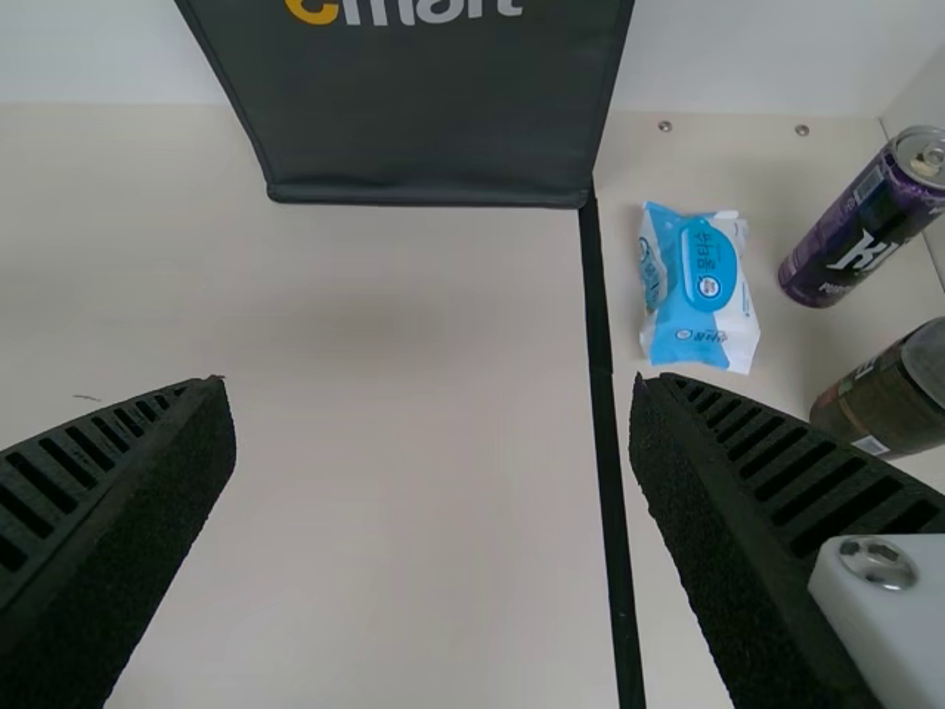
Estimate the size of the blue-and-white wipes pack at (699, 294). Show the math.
Real size: about 12.0 cm
Edge pixels: (698, 215), (701, 361)
Size in pixels = sqrt((701 - 698)^2 + (361 - 215)^2) = 146 px
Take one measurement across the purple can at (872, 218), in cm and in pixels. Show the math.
Real size: about 5.5 cm
Edge pixels: (844, 191), (900, 246)
Size in pixels = sqrt((900 - 844)^2 + (246 - 191)^2) = 78 px
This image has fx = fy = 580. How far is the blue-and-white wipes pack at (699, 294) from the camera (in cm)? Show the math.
Distance = focal length * real size / size in pixels = 580 * 12.0 / 146 = 47.7 cm
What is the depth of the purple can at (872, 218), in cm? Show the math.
Distance = focal length * real size / size in pixels = 580 * 5.5 / 78 = 40.9 cm
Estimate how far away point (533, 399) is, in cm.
46.3
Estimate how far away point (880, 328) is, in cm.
49.5
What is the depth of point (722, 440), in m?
0.093
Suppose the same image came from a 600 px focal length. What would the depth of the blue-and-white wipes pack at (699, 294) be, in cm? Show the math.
Distance = focal length * real size / size in pixels = 600 * 12.0 / 146 = 49.3 cm
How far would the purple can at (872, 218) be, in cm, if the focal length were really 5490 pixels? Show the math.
Distance = focal length * real size / size in pixels = 5490 * 5.5 / 78 = 387.1 cm
